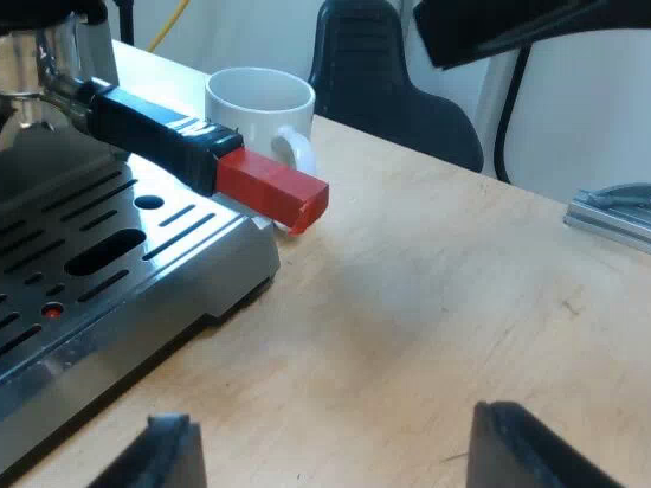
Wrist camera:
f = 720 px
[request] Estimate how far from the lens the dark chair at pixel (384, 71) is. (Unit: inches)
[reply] Looks like 45.4 inches.
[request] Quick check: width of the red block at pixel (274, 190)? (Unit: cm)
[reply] Looks like 2.3 centimetres.
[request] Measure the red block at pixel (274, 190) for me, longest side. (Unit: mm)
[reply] It's about 49 millimetres long.
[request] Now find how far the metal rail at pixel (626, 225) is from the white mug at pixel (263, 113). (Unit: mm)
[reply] They're about 314 millimetres apart.
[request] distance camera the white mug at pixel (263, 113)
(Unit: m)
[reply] I'd estimate 0.498 metres.
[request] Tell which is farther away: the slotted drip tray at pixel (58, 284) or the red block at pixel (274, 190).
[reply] The more distant is the slotted drip tray.
